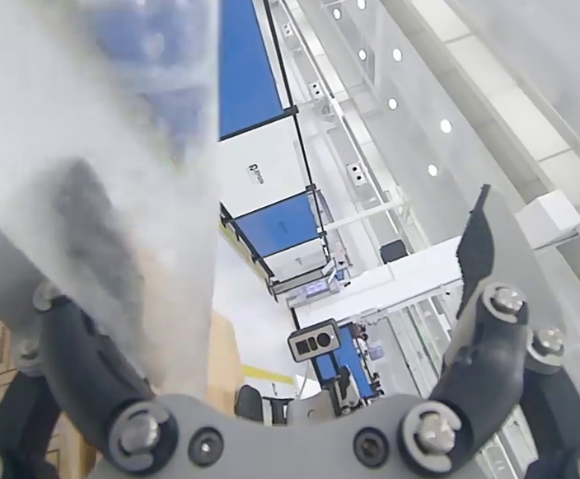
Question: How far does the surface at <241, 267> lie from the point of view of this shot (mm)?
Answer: 5029 millimetres from the camera.

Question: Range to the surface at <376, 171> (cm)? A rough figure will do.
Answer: I'd estimate 1018 centimetres.

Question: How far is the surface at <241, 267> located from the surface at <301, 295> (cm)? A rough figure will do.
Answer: Best guess: 303 centimetres.

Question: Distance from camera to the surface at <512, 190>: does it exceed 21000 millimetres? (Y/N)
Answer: N

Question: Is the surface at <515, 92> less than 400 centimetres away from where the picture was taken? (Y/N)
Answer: N

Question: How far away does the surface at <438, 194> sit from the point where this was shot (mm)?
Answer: About 9732 millimetres.

